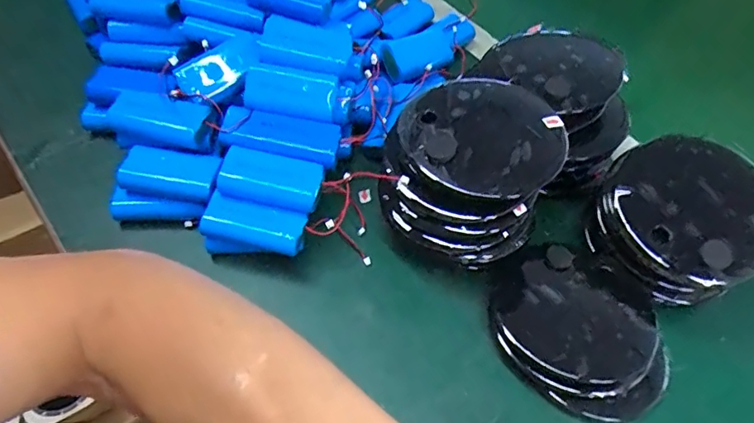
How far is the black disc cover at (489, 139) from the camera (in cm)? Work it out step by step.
Edges: (390, 131), (565, 131)
Real size ≈ 11.5 cm
Apparent size = 565 - 390 = 175 px
Focal length ≈ 510 px
Depth = focal length · real size / apparent size = 510 · 11.5 / 175 = 33.5 cm
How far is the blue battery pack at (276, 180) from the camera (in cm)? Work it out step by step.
Edges: (220, 168), (319, 189)
Real size ≈ 6.8 cm
Apparent size = √((319 - 220)² + (189 - 168)²) = 101 px
Depth = focal length · real size / apparent size = 510 · 6.8 / 101 = 34.3 cm
